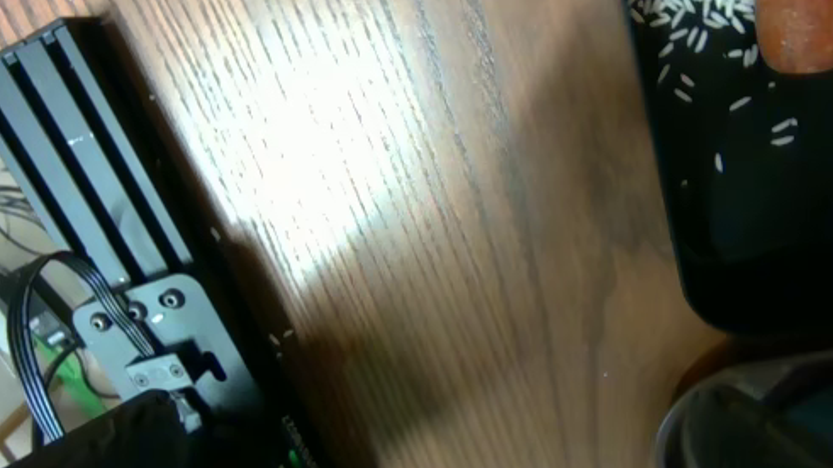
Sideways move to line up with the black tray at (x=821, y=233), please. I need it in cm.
right by 14.9 cm
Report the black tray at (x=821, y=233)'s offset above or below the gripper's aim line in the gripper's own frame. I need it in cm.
down by 2.2 cm
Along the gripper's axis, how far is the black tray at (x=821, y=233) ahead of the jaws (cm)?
11.4 cm
